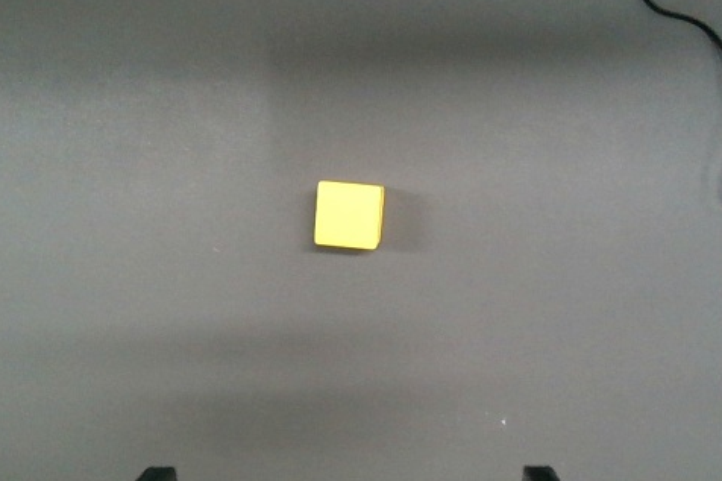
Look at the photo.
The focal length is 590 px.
the yellow block depth value: 462 millimeters
object width the yellow block: 53 millimeters
